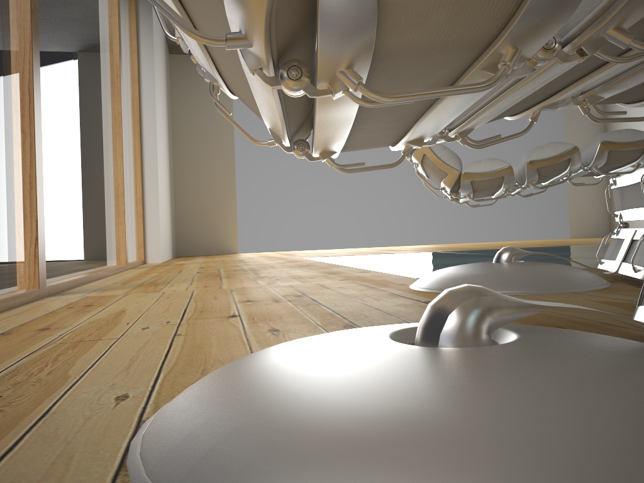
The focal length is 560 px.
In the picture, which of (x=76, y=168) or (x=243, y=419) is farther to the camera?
(x=76, y=168)

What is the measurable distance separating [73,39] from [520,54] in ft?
8.32

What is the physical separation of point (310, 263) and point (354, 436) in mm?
3167

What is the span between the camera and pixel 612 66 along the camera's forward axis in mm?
480

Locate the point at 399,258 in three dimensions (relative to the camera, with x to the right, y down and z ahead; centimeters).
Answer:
(51, 22, 368)

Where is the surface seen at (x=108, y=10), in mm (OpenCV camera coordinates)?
(-1298, -1303, 3388)

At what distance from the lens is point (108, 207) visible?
315 cm

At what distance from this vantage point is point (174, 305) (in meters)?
1.42

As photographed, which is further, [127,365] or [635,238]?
[635,238]

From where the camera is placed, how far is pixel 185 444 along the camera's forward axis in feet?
1.22

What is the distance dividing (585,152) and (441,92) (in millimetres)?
1296

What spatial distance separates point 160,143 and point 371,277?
3395 mm

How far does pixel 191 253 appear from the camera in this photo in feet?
22.1

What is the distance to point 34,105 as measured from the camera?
179 cm

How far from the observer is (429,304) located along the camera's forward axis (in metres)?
0.50

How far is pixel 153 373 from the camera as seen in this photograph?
679mm

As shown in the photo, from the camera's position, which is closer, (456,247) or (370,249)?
(456,247)

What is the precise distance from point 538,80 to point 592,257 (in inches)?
106

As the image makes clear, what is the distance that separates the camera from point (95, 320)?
1194 mm

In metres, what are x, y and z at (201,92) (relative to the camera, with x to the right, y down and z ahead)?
(-1.47, -1.61, 6.81)

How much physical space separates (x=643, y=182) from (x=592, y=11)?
1.22 metres

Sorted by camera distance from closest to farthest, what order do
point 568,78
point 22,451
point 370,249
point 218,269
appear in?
point 22,451, point 568,78, point 218,269, point 370,249

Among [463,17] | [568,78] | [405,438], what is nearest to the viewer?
[463,17]
